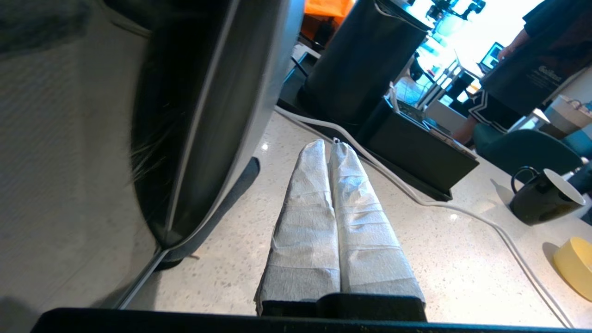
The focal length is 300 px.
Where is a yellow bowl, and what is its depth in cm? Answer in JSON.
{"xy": [576, 265], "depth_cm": 51.0}
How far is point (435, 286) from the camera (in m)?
0.382
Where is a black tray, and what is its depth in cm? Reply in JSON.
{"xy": [416, 152], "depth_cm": 47.9}
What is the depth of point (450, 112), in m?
2.233
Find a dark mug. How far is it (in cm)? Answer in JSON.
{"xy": [541, 194], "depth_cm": 57.2}
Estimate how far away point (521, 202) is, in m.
0.598
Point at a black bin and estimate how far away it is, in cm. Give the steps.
Location: (361, 60)
Endpoints: (329, 44), (389, 84)
Size in the image = √((389 − 329)² + (84 − 44)²) = 72 px
Real size ≈ 11.4 cm
Distance from the camera = focal length × real size / size in the image = 300 × 11.4 / 72 = 47.5 cm
